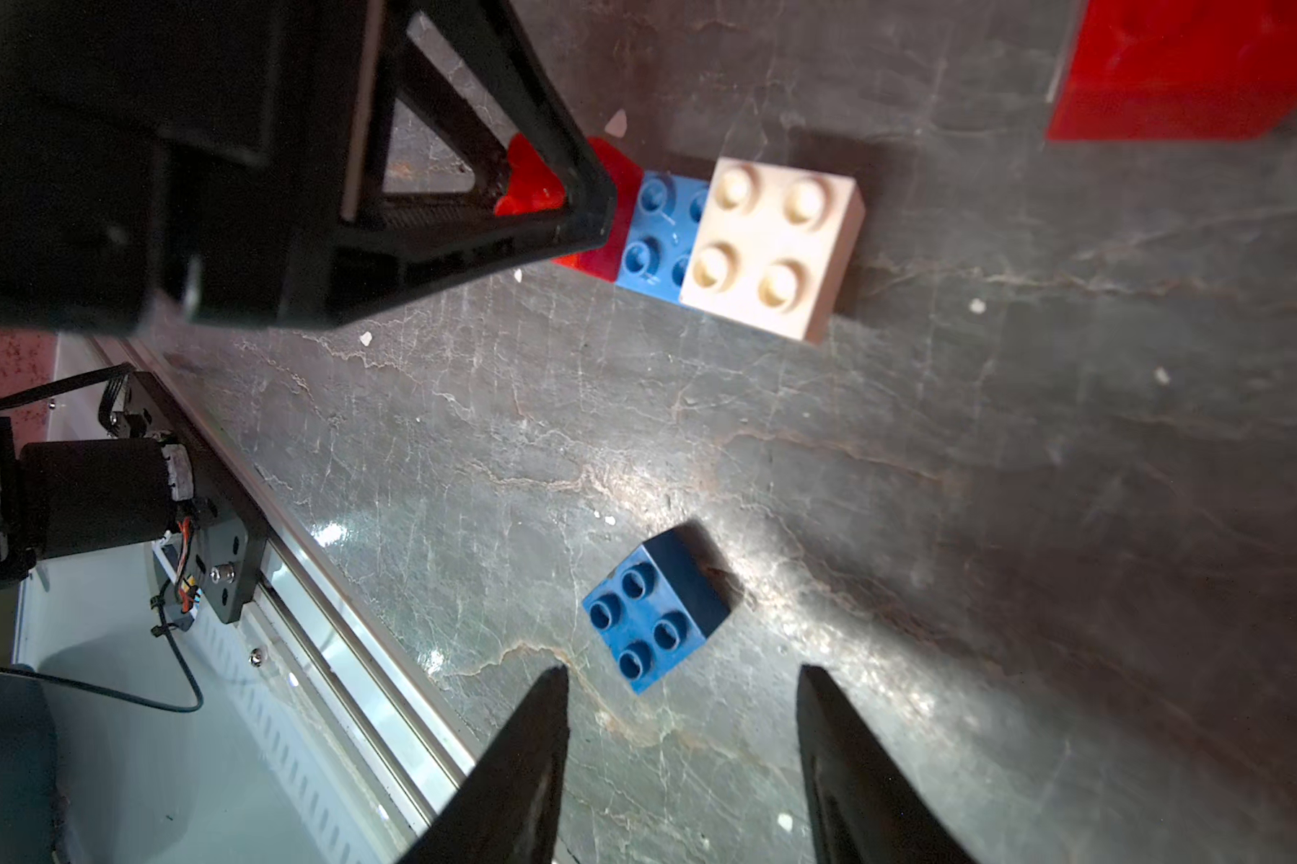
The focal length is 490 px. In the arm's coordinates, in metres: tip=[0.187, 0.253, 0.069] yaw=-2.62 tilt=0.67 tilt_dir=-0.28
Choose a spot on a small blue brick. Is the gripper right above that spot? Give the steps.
Small blue brick: at (656, 611)
Spot straight below the gripper: (773, 605)
Gap right in the image ~ -0.029 m
Gap up in the image ~ -0.001 m
Image right, in the arm's axes = (cos(yaw), sin(yaw)) = (cos(-2.62), sin(-2.62)) = (-0.867, -0.498)
Image up, in the arm's axes = (-sin(yaw), cos(yaw)) = (0.498, -0.867)
Move = gap right * image right + gap up * image up = -0.029 * (-0.867, -0.498) + (-0.001) * (0.498, -0.867) = (0.025, 0.015) m
Goal = tip + move = (0.187, 0.253) + (0.025, 0.015) = (0.212, 0.268) m
Distance to move = sqrt(0.025**2 + 0.015**2) = 0.029 m
Lined up (within 0.02 m)? 0.029 >= 0.02, so no
